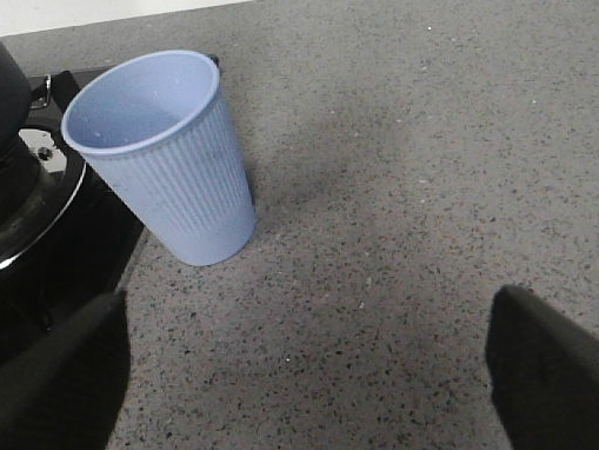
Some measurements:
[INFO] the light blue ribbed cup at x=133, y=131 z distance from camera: 0.331 m
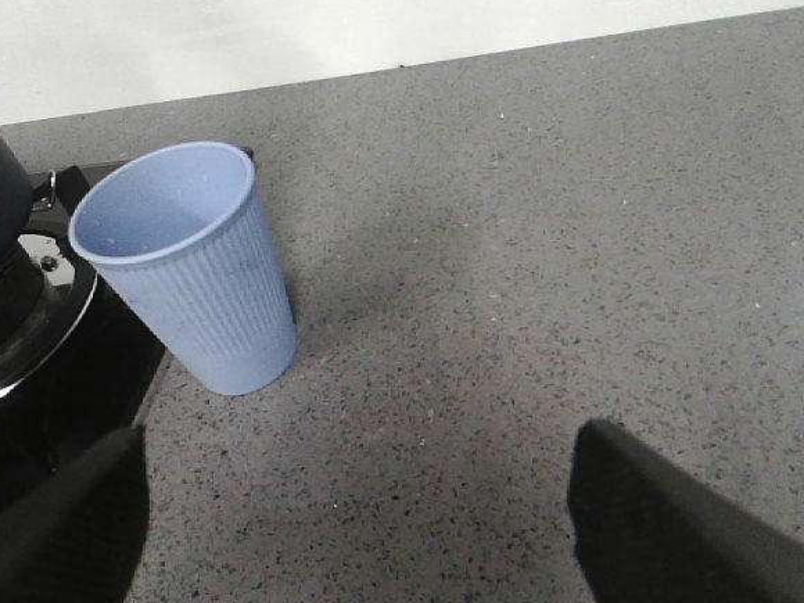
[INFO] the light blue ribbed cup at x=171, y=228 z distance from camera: 0.337 m
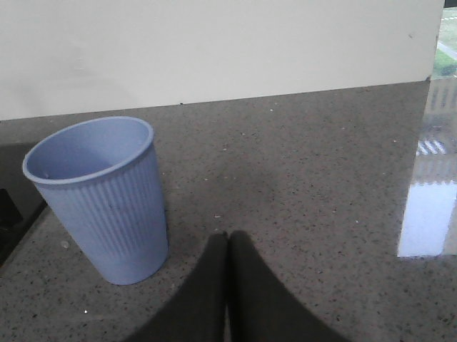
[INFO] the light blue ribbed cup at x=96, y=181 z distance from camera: 0.199 m
